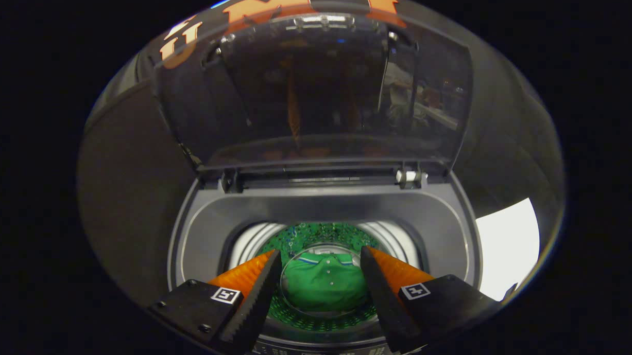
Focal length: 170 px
1. Checking: how far is the surface at (358, 138) from the surface at (399, 266)? Reply in plain English.
In the real scene, the surface at (358, 138) and the surface at (399, 266) are separated by 0.145 metres, point to point.
2. What's the depth of the lid at (315, 88) in this frame? Reply in plain English.
The distance from the camera to the lid at (315, 88) is 0.133 metres.
3. Where along the depth axis is the surface at (274, 258), counting from the camera? Reply in plain English.
The depth of the surface at (274, 258) is 0.126 metres.
4. Compute the depth of the surface at (403, 142) in camera coordinates. Reply in plain English.
The depth of the surface at (403, 142) is 0.169 metres.
5. What is the distance between the camera and the surface at (399, 266)? Reply in plain English.
The camera sees the surface at (399, 266) at a depth of 0.097 metres.
6. Work out how far the surface at (336, 112) is from the camera's viewpoint. Reply in plain English.
The depth of the surface at (336, 112) is 0.151 metres.
7. Need depth of the surface at (329, 124) from the camera. Reply in plain English.
From the viewpoint of this photo, the surface at (329, 124) is 0.161 metres away.
